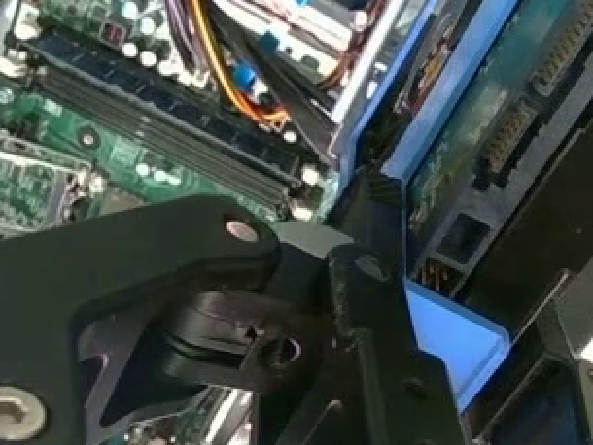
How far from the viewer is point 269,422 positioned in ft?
0.346

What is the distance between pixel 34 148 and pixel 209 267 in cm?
33.4

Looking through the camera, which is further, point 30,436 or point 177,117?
point 177,117

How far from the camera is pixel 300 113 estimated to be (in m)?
0.318

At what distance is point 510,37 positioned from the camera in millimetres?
127

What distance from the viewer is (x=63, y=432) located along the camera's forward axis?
0.068 metres

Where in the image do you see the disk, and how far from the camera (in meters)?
(570, 28), 0.111 meters

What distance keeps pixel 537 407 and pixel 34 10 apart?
1.091ft

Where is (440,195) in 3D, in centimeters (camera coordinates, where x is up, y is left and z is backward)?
(0.5, -2.5, -13.2)

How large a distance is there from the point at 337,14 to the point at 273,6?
0.026 m

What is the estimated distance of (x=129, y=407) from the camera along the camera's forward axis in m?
0.100

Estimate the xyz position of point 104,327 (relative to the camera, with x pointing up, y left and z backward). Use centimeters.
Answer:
(-1.2, 2.2, -9.2)

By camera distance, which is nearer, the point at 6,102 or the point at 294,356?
the point at 294,356

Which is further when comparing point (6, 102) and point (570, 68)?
point (6, 102)

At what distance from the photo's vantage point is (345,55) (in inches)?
12.46

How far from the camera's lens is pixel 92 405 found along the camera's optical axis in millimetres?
93

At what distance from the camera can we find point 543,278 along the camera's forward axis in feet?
0.405
